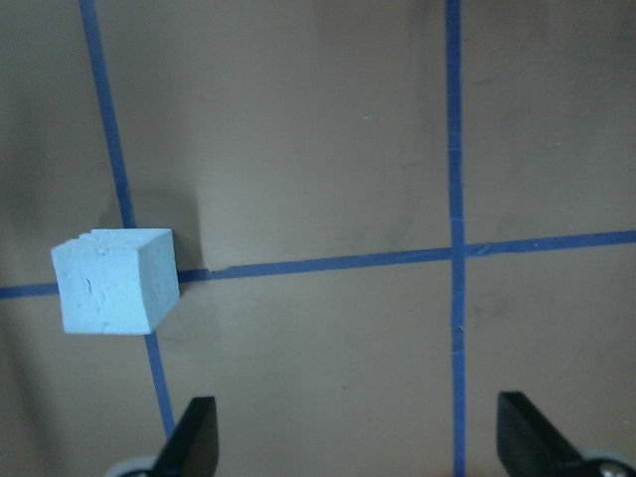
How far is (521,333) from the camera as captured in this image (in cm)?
36.1

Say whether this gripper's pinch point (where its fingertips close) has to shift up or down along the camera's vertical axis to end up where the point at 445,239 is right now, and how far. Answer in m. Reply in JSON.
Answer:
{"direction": "up", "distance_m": 0.057}

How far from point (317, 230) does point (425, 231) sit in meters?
0.080

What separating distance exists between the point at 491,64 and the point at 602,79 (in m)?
0.076

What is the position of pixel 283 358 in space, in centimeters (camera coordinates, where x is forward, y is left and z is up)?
(37.6, 3.0, -9.7)

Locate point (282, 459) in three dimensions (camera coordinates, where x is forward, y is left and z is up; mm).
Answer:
(401, 32, -192)

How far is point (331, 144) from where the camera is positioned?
330 millimetres

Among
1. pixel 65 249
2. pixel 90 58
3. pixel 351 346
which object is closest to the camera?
pixel 65 249

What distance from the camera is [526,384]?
1.222 feet

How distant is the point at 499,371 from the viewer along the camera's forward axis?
370 mm

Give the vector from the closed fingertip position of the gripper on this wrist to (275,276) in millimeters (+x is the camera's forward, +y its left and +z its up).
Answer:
(198, 46, 28)

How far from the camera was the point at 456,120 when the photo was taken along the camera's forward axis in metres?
0.322

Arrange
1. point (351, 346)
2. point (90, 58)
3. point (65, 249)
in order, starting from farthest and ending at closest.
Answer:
point (351, 346) > point (90, 58) > point (65, 249)

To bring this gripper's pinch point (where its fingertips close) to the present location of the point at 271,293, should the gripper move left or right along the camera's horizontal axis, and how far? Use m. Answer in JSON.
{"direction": "left", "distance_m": 0.050}

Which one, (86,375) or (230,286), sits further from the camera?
(86,375)

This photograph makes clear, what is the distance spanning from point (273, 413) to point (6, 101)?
0.315 metres

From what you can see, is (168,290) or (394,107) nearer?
(394,107)

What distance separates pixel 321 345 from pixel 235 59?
0.735ft

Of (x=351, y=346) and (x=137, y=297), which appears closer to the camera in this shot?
(x=137, y=297)

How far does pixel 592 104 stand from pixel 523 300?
148 millimetres

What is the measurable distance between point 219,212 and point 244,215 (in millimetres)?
20

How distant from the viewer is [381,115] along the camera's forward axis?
0.323 metres

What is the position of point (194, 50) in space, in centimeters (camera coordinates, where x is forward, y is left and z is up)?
(31.7, 8.6, 12.9)

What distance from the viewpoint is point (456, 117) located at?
0.321 meters

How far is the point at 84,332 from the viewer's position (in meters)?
0.307

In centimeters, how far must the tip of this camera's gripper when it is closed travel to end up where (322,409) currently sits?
24.2

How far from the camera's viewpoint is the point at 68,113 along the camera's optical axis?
1.091 ft
